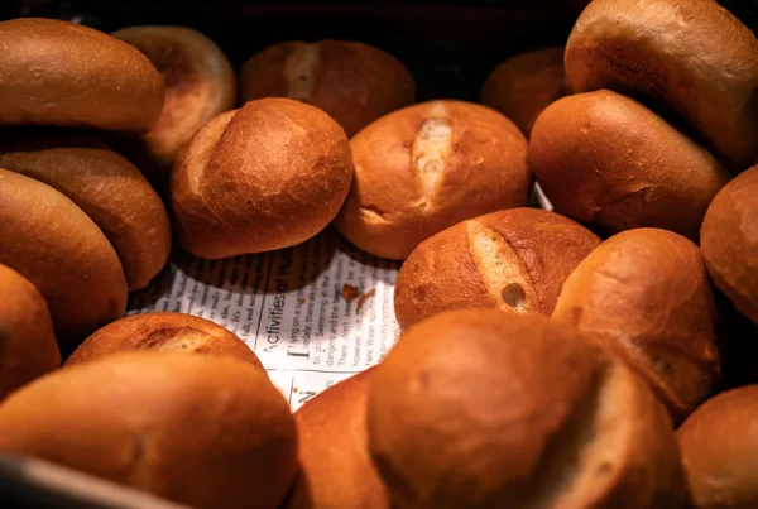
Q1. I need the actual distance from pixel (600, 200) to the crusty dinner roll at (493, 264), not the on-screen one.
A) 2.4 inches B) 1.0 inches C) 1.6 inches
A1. A

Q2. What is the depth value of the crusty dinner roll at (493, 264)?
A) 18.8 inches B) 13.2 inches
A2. A

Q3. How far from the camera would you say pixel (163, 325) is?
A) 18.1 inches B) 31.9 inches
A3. A

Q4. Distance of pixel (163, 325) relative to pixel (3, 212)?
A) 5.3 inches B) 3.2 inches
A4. B

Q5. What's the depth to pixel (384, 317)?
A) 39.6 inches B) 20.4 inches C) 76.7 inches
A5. B

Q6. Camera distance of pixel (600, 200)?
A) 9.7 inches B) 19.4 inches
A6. B

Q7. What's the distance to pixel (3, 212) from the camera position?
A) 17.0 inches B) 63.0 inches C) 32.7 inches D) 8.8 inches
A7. A

